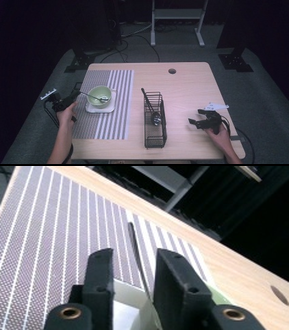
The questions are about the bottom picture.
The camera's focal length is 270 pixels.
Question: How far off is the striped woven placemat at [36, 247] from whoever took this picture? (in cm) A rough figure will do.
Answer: 22 cm.

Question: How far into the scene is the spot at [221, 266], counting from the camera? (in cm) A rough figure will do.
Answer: 48 cm.

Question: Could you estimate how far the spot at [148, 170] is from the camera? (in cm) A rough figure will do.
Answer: 210 cm.

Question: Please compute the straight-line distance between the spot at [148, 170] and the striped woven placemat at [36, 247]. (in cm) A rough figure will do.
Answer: 197 cm.

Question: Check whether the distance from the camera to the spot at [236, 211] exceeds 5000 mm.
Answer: No.

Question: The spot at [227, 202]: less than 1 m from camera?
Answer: No.

